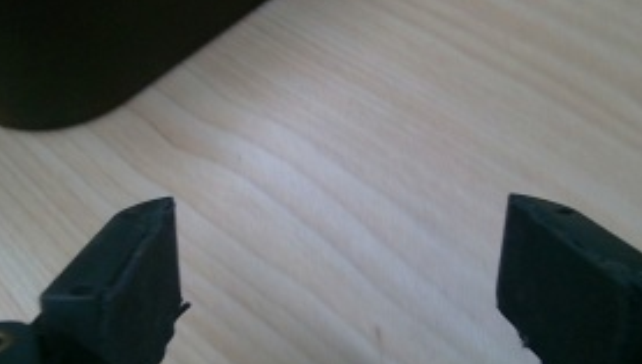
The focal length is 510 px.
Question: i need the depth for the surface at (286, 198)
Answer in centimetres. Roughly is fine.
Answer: 17 centimetres

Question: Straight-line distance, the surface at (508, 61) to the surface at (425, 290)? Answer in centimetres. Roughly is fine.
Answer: 11 centimetres

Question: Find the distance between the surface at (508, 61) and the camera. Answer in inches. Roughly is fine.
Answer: 8 inches

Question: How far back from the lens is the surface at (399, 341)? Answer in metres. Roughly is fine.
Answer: 0.14 metres

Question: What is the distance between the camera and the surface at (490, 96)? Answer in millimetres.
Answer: 194 millimetres

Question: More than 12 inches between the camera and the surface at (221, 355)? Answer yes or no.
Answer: no

